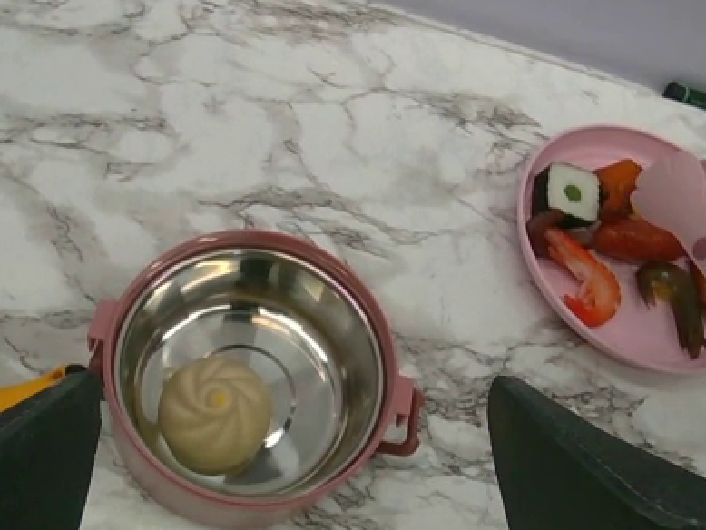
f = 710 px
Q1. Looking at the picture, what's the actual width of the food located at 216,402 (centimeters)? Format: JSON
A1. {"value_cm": 5.8}

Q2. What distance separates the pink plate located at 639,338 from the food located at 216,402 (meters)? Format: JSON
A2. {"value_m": 0.297}

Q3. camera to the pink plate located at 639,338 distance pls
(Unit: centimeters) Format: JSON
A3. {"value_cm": 48.3}

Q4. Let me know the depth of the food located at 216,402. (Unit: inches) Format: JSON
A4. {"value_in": 14.1}

